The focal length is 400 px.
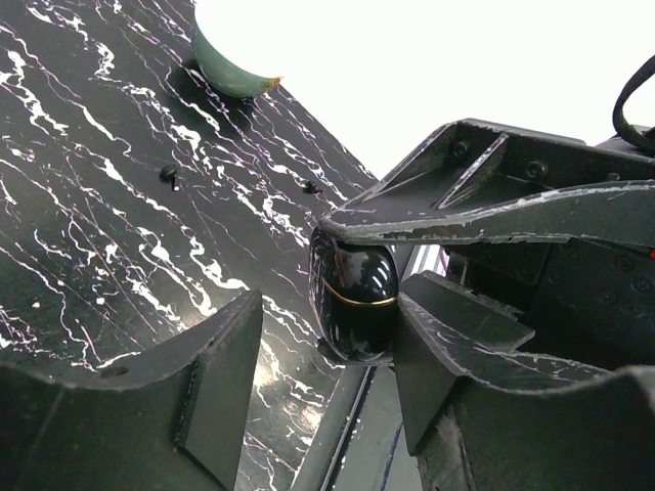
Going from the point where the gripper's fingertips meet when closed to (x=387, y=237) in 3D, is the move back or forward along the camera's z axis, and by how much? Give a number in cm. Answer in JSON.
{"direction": "back", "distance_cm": 2.6}

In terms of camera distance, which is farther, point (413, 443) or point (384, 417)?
point (384, 417)

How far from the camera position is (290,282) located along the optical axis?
0.52 meters

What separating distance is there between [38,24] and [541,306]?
24.18 inches

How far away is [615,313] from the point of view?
0.477 feet

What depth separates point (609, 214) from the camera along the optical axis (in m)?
0.12

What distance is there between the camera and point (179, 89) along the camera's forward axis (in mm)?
565

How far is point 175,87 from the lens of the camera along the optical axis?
0.56 metres

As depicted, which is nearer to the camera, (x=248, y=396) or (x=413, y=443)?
(x=413, y=443)

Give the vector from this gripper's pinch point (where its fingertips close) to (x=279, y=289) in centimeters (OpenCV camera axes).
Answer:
(-5.9, 3.2, 35.0)

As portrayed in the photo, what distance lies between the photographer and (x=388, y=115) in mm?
754

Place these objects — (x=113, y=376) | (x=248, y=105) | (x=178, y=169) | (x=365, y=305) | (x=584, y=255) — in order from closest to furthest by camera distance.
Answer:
1. (x=113, y=376)
2. (x=365, y=305)
3. (x=584, y=255)
4. (x=178, y=169)
5. (x=248, y=105)

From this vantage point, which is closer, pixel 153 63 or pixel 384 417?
pixel 384 417

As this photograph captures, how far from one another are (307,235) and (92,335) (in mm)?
302

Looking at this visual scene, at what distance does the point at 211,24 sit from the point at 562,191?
2.033 feet

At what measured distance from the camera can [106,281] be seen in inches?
15.02

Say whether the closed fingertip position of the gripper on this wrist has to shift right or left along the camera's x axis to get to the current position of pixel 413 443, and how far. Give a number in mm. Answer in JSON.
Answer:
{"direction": "right", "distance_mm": 25}

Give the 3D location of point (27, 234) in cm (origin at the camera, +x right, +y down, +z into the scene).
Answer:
(-27.5, -1.3, 36.0)

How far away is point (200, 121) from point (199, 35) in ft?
0.38

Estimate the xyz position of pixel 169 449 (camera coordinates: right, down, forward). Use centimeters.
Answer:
(-2.6, 3.3, 6.5)

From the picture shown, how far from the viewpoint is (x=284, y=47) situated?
25.46 inches

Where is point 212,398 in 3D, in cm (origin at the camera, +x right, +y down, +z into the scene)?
(-2.6, 3.3, 8.8)

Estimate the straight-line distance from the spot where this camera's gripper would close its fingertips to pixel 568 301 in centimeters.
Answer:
9.7

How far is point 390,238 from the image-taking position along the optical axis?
0.406 ft

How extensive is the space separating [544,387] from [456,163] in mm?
122

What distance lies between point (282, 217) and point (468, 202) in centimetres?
44.1

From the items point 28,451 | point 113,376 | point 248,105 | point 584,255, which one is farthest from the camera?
point 248,105
